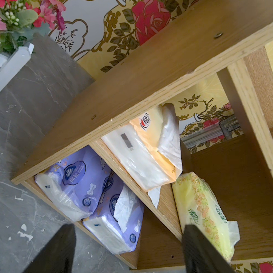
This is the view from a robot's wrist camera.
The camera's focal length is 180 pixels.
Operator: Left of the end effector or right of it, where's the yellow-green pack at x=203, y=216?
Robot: Right.
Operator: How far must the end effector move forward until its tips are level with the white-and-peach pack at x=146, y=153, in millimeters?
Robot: About 113 mm.
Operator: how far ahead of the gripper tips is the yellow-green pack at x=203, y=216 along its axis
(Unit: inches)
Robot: About 5.0 in.
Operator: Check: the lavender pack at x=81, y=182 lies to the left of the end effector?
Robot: Yes.
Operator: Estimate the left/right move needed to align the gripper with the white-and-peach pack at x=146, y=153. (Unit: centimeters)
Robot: 2.3 cm to the right.
